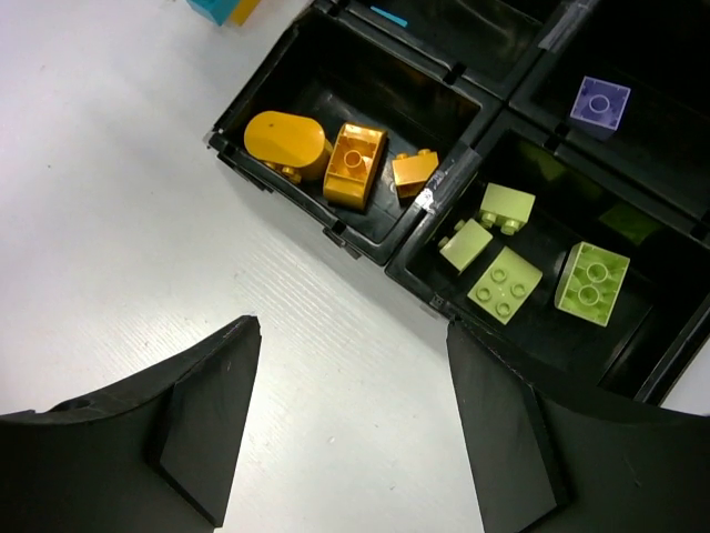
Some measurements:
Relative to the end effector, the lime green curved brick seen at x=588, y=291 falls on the right.
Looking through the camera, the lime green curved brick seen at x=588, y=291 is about 0.282m away.
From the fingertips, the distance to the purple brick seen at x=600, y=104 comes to 0.260m.
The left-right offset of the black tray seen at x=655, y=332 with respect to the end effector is 0.194m right.
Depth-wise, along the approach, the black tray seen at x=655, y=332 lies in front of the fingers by 0.068m.
